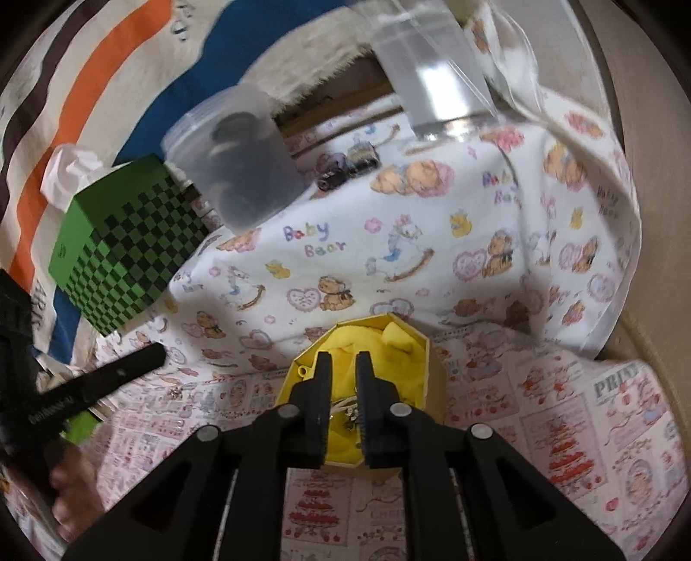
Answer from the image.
<question>Tell me the distance from the viewpoint to the surface at 379,395. Give it in cm. Round it.</question>
<answer>9</answer>
<question>Determine the distance from the surface at 280,348 to the surface at 379,395. Give it in cm. Round it.</question>
<answer>18</answer>
<question>What depth does the camera see the surface at 280,348 at (cm)? Round it.</question>
<answer>25</answer>
<question>In this image, is the surface at 399,255 over 30 centimetres away from the camera?</question>
<answer>no</answer>
<question>Find the real distance, not the image one, between the surface at 409,238 and the surface at 435,74. Give it in cm. Round it.</question>
<answer>13</answer>
<question>What distance separates the surface at 399,255 from the surface at 231,273 (cm)? Round it.</question>
<answer>13</answer>
<question>Which is further off, the surface at 435,74 or the surface at 519,364?</question>
<answer>surface at 519,364</answer>
